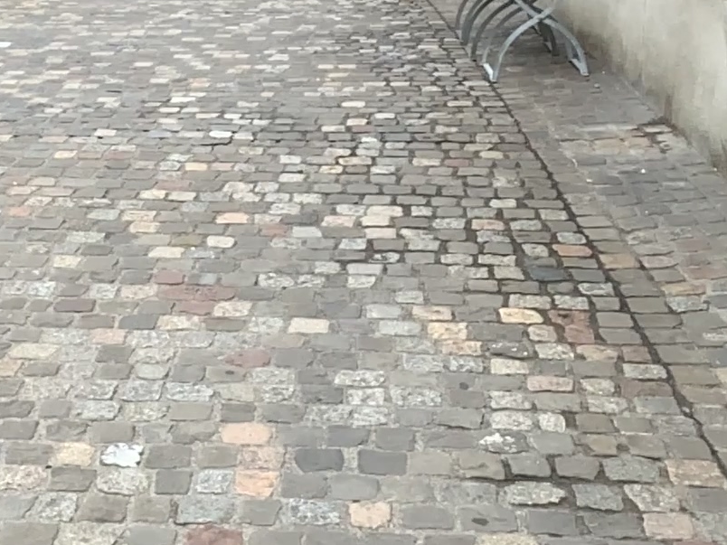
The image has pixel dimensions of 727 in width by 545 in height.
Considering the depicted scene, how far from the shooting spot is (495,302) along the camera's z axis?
3722 millimetres

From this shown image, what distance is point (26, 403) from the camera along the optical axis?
310 centimetres

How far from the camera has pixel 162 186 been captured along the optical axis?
182 inches

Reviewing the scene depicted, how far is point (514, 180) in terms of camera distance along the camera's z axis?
186 inches

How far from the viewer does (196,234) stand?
4.18 meters

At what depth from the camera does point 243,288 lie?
3.78 metres
